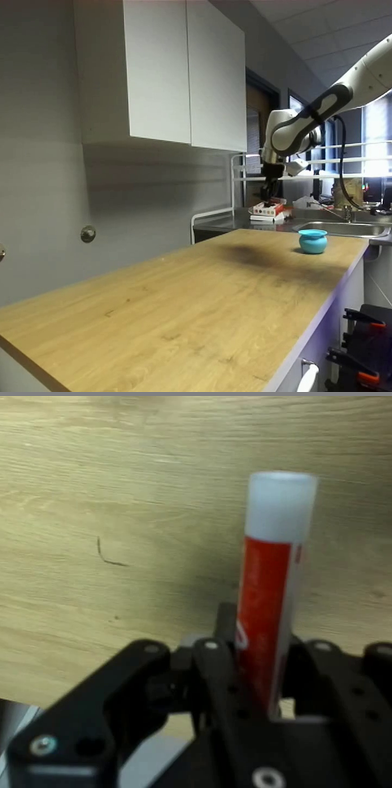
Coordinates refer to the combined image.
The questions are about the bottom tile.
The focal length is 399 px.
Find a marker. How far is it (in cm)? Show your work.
Location: (271, 581)
Edge pixels: (240, 585), (294, 595)
Size in the image = sqrt((294 - 240)^2 + (595 - 585)^2) = 55 px
Real size: about 1.6 cm
Distance = focal length * real size / size in the image = 399 * 1.6 / 55 = 11.6 cm
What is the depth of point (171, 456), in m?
0.311
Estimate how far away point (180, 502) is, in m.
0.331
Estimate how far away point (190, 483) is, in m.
0.320
